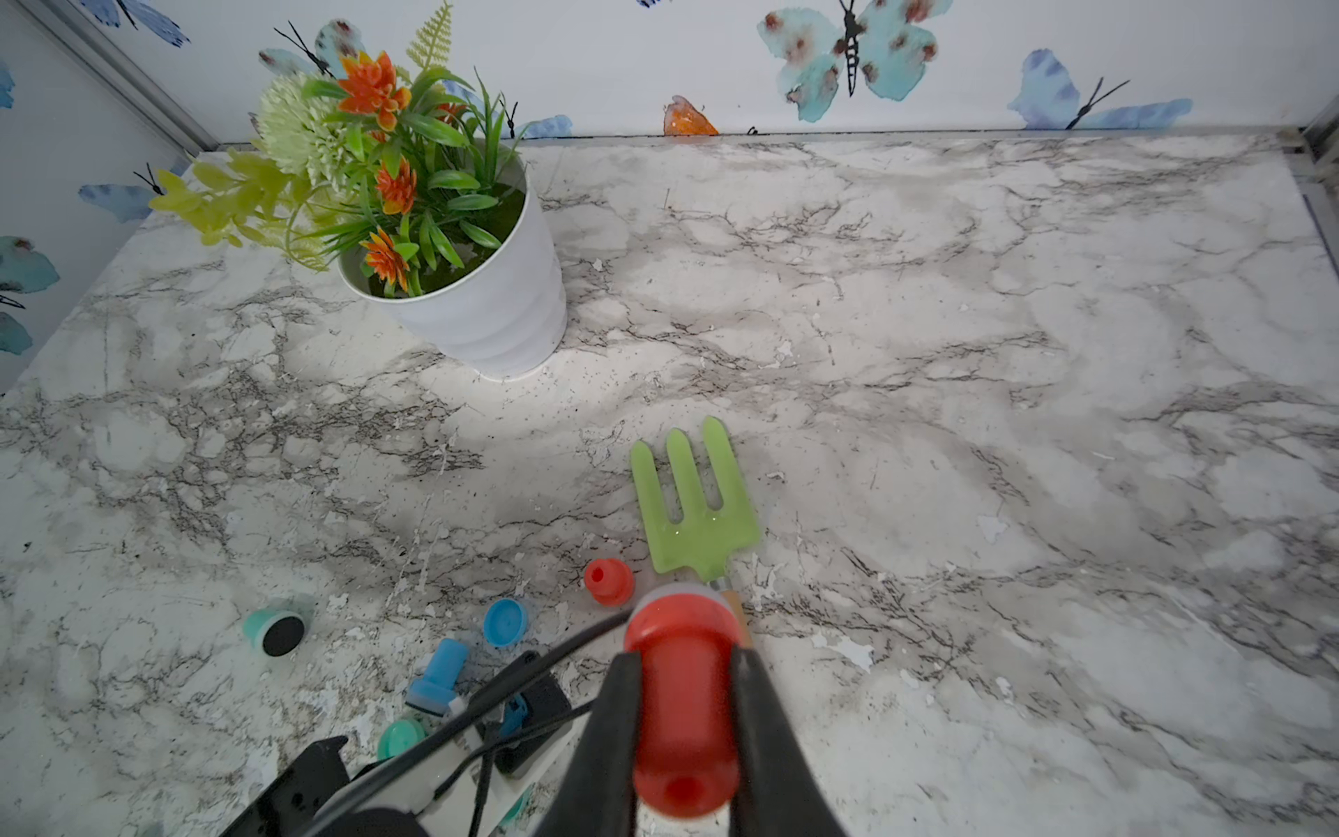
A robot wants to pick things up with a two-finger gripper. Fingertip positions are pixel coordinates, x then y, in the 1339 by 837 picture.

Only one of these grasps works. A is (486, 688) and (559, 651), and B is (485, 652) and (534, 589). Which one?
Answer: B

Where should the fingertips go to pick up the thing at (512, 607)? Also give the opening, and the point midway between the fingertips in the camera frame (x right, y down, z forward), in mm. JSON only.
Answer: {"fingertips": [[476, 639], [549, 605]], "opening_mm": 49, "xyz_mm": [-100, 120, 292]}

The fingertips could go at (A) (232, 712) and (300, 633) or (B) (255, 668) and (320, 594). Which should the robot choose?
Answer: B

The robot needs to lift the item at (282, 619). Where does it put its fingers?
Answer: [[259, 659], [307, 591]]

